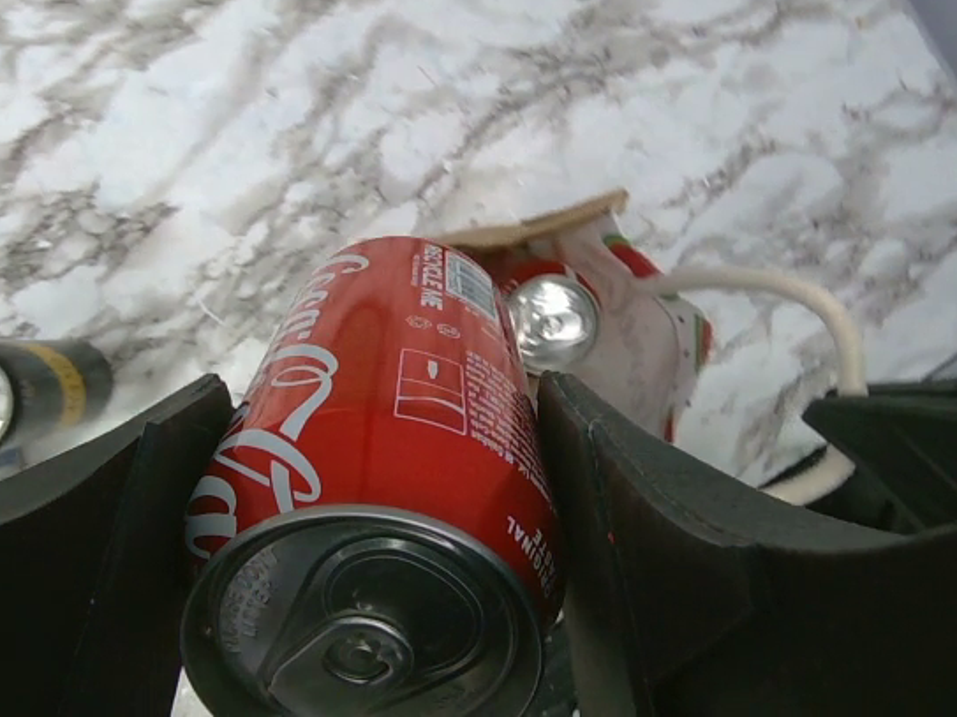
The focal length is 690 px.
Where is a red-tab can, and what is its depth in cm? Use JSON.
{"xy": [372, 513], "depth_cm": 9.5}
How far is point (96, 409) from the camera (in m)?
0.435
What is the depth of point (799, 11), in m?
0.520
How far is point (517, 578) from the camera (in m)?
0.099
